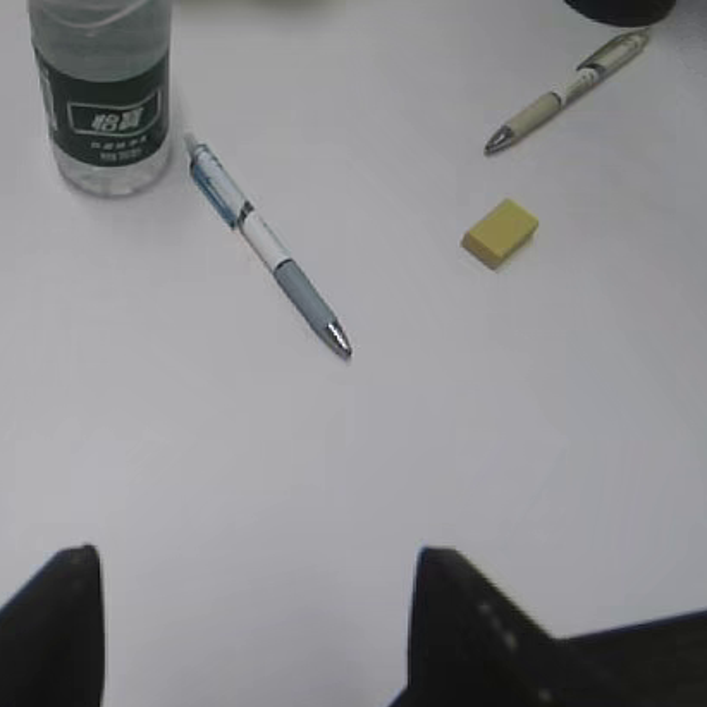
- From the hand camera, give the pen at (214,181)'s vertical offset from the gripper centerline. Answer in a sentence.
- In the eye-in-hand camera, the up/down gap between the gripper's aim and the pen at (214,181) is 1.8 centimetres up.
- What horizontal-and-vertical displacement aligns the gripper with the bottle at (100,50)? Answer in a sentence.
- To aim the arm at the bottle at (100,50), jog it 5.8 centimetres to the left and 7.8 centimetres up.
- How far away from the fingertips is the yellow eraser at (508,224)? Answer in a sentence.
- The yellow eraser at (508,224) is located 34.6 centimetres from the end effector's fingertips.
- How far in the gripper's pointing direction does the pen at (214,181) lie beyond the fingertips? Answer in a sentence.
- In the pointing direction, the distance still to close between the jaws and the pen at (214,181) is 33.2 centimetres.
- How far is it, along the gripper's heading, from the fingertips to the bottle at (100,50)? Answer in a sentence.
- The remaining forward travel before the fingers are even with the bottle at (100,50) is 26.1 centimetres.
